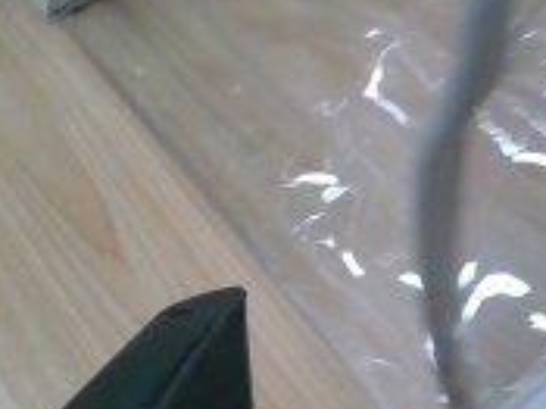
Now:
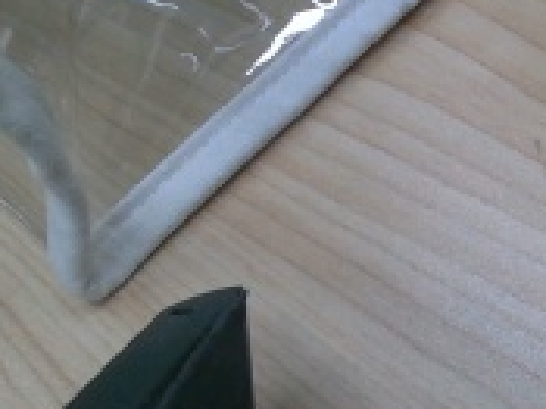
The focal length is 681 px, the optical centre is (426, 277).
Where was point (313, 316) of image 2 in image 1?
out of view
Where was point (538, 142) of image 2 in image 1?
out of view
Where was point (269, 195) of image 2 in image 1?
out of view
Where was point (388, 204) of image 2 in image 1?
out of view
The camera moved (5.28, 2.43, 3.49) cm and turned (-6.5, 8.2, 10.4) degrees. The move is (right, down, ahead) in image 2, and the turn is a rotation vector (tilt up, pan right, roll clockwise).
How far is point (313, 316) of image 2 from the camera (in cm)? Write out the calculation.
In image 1: out of view, so can't triangulate
Depth ≈ 11.6 cm
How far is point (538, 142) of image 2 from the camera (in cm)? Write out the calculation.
In image 1: out of view, so can't triangulate
Depth ≈ 13.6 cm
